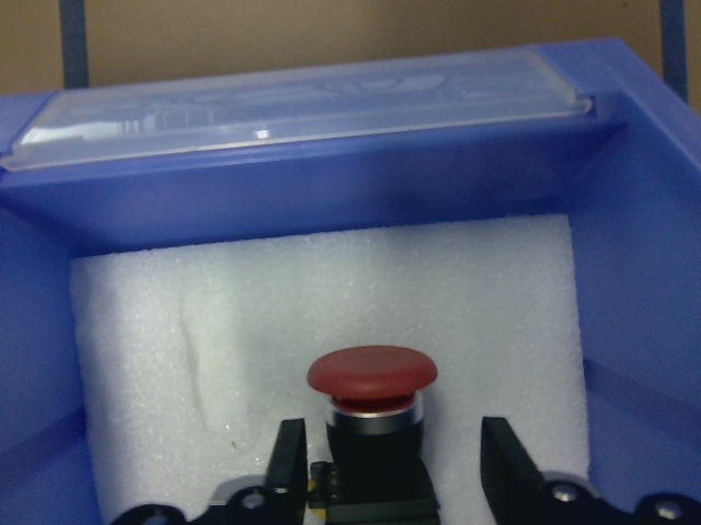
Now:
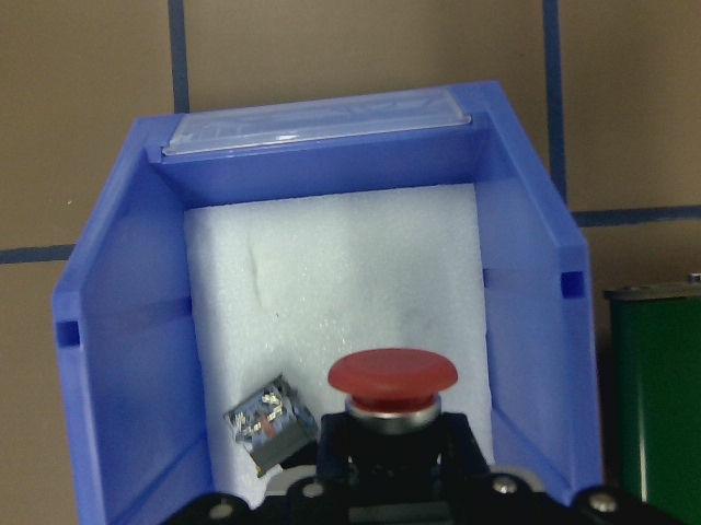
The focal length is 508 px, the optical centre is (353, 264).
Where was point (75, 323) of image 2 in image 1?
out of view
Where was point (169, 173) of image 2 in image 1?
[19, 202]
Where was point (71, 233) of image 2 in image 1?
out of view
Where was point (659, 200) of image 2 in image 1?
out of view
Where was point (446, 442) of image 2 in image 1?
on the gripper
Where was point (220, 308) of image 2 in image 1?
[134, 432]
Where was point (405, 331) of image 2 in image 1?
[454, 466]
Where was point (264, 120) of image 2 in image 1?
[202, 103]
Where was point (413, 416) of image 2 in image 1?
moved
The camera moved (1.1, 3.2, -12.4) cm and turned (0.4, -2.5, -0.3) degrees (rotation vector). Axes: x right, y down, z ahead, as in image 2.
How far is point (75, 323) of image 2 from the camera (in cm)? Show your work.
Same point in image 1: out of view, so can't triangulate
Depth by eye ~ 19.2 cm
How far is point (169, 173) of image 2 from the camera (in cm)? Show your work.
Same point in image 1: (19, 202)
Lens distortion: small
Corrected for the turn = (19, 202) rotated by (-0.4, 2.5, 0.3) degrees = (50, 206)
Shift in x = 50 - 169 = -119 px
Pixels from centre = 50 - 353 = -303 px
Depth = (focal length * move right - pixels from centre * move ahead) / shift = (508 * 1.1 - (-303) * (-12.4)) / (-119) = (558.8 - 3757.2) / (-119) = -3198.4 / (-119) = 26.9 cm
